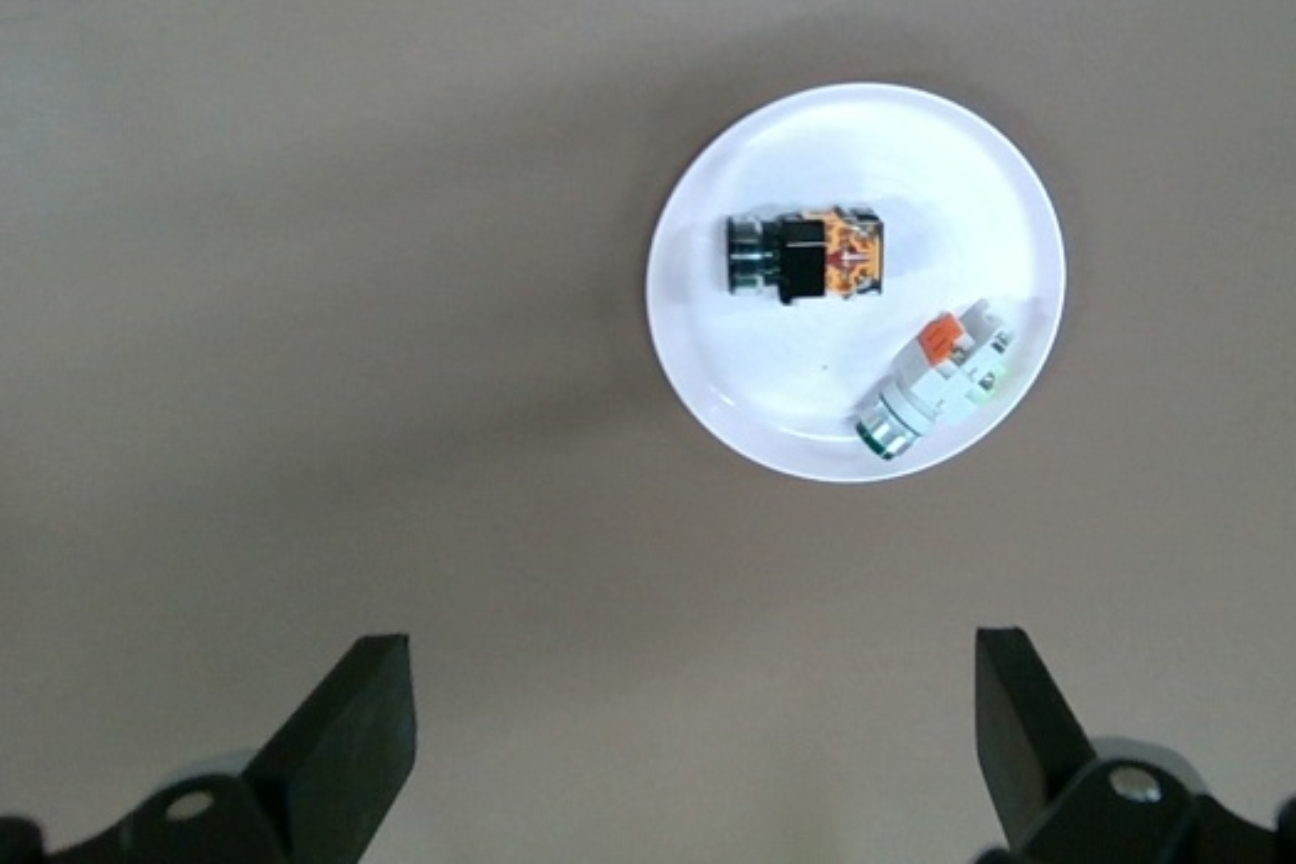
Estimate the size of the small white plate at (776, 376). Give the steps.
Real size: about 18.6 cm
Edges: (648, 281), (1065, 281)
Size in pixels = 1065 - 648 = 417 px
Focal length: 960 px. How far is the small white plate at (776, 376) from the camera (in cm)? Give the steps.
Depth = focal length * real size / size in pixels = 960 * 18.6 / 417 = 42.8 cm
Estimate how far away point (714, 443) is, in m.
0.462
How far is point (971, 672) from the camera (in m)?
0.510
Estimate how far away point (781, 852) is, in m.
0.545
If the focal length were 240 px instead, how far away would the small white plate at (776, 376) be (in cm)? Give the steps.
Depth = focal length * real size / size in pixels = 240 * 18.6 / 417 = 10.7 cm
